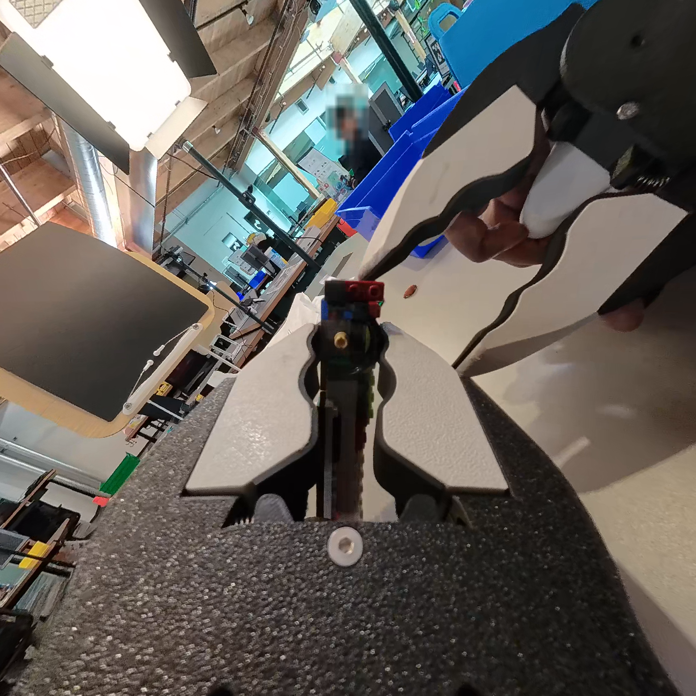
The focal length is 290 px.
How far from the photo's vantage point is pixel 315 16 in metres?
4.698

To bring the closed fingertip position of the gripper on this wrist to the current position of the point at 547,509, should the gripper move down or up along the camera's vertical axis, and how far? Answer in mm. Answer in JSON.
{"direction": "down", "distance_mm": 42}

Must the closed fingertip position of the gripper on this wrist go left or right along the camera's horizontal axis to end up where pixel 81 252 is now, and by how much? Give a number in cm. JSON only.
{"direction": "left", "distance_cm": 55.7}

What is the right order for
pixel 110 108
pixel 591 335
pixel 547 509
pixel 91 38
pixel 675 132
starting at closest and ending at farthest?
pixel 547 509, pixel 675 132, pixel 591 335, pixel 91 38, pixel 110 108

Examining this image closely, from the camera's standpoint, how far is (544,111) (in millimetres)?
119

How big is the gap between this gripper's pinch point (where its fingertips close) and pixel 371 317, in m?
0.032

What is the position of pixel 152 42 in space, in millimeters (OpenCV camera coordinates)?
(-399, -622, 596)

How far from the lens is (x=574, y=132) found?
0.113 metres

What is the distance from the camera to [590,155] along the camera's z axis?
4.59 inches

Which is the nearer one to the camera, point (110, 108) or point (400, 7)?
point (110, 108)

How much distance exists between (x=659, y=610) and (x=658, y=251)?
0.400 feet

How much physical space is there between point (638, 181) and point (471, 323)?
153 millimetres

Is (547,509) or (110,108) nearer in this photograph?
(547,509)

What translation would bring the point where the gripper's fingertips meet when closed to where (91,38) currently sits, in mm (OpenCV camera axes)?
(-461, -547, 381)

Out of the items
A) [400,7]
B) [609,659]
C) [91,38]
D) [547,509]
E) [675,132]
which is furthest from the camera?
[400,7]

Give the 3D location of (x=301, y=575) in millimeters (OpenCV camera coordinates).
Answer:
(-7, 36, 46)

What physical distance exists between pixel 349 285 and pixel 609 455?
5.57 inches

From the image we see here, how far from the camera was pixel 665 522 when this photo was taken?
0.110 m

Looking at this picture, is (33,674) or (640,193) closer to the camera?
(33,674)

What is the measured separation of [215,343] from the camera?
6.677ft

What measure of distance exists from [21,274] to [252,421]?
82.0cm

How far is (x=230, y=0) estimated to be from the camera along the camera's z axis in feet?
12.292

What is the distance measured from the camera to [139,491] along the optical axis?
0.202 feet

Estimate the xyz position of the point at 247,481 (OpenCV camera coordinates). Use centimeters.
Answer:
(-2.2, 2.9, 6.3)

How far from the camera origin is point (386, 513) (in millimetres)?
198

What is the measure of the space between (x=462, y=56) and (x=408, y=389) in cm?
96.5

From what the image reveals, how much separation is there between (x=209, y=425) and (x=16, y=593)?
4.647 meters
